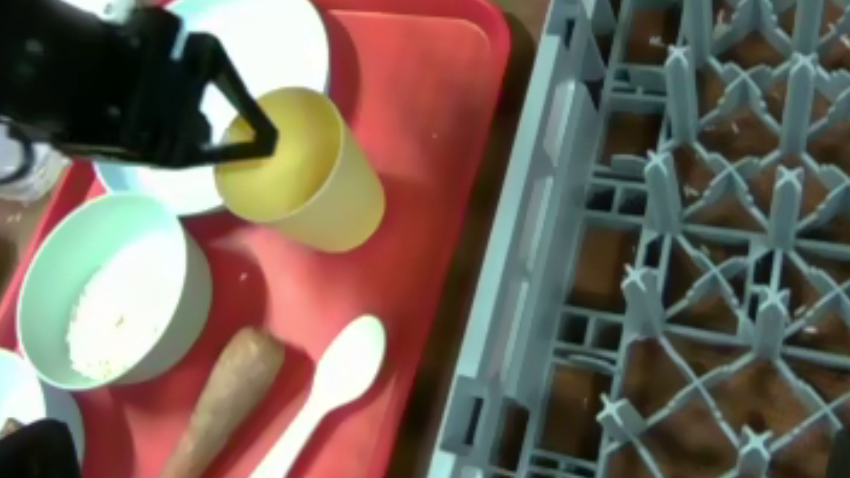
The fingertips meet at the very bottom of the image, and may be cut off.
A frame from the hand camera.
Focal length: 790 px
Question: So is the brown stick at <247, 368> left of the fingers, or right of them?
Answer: left

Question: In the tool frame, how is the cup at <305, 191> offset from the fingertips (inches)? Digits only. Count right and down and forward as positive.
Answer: [-3.1, 4.3, 11.8]

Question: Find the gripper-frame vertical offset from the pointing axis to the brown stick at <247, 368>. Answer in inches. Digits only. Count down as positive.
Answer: 7.8

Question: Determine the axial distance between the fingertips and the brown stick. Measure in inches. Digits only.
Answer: 10.5

